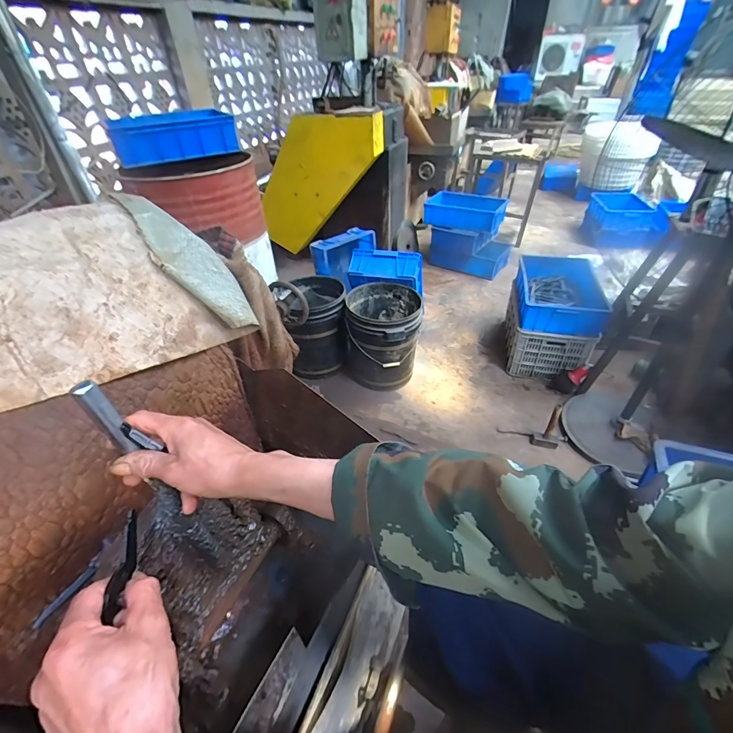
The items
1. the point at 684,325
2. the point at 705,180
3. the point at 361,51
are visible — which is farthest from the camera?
the point at 361,51

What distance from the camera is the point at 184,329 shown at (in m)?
0.496

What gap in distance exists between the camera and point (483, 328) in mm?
2370

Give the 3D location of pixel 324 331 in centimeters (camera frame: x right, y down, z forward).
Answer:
(-20.3, -16.8, 183.5)

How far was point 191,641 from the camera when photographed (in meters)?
0.457

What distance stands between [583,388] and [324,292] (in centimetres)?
140.9

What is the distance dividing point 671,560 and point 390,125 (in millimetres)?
2844

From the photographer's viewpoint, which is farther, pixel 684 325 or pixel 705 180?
pixel 684 325

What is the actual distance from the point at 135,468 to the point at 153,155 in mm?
1920

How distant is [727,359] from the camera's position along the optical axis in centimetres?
168.5

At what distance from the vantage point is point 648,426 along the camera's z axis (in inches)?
63.45

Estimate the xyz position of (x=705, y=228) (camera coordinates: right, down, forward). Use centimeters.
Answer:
(110.5, -44.9, 124.0)

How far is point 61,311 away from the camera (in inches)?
15.77

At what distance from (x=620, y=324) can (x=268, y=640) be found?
1.919 m

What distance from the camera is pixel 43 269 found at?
0.407 m

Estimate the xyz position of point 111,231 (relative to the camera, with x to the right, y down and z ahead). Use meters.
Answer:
(-0.320, -0.169, 0.478)

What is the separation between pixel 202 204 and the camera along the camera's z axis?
1.541 meters

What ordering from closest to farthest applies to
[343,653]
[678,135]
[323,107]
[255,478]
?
[255,478] < [343,653] < [678,135] < [323,107]

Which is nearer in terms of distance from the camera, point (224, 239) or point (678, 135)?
point (224, 239)

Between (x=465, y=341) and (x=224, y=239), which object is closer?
(x=224, y=239)

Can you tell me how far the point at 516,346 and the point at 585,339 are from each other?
12.12 inches

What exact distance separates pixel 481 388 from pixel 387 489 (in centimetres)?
173.9

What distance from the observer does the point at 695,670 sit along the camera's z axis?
0.211 metres
